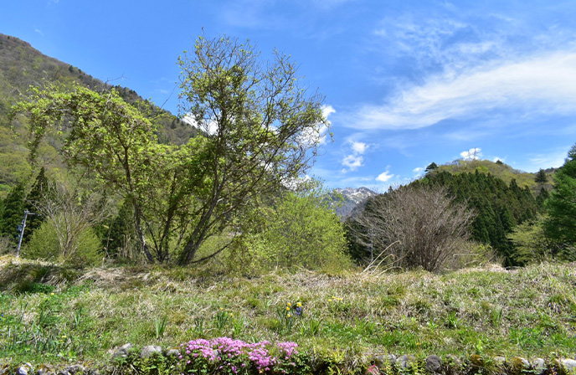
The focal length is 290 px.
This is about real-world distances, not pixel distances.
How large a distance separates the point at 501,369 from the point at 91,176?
917 centimetres

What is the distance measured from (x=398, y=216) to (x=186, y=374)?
8.31 meters

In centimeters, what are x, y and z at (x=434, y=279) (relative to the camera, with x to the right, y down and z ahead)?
(270, 171, 539)

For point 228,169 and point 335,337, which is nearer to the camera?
point 335,337

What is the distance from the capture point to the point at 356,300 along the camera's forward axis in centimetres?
435

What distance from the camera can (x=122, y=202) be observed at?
26.3 feet

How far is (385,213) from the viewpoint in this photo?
450 inches

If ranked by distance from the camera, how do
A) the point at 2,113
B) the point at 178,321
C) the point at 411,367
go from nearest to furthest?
1. the point at 411,367
2. the point at 178,321
3. the point at 2,113

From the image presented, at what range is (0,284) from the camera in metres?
5.61

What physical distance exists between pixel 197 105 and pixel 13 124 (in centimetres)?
410

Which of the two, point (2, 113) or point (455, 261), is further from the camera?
point (2, 113)

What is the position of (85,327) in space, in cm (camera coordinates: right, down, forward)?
(-237, 164, 341)

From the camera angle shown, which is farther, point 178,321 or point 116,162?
point 116,162

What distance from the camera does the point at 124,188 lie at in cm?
793

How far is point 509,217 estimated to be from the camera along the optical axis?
35.3 metres

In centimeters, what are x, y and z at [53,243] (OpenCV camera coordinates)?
(-1707, 405, 2122)

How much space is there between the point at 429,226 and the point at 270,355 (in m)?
6.85

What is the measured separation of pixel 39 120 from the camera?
630 centimetres

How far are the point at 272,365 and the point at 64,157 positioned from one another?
747 centimetres

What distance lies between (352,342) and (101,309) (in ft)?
11.3

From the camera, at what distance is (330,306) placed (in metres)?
4.23

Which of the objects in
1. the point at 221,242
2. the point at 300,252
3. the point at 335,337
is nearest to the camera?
the point at 335,337

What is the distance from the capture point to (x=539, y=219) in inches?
1177
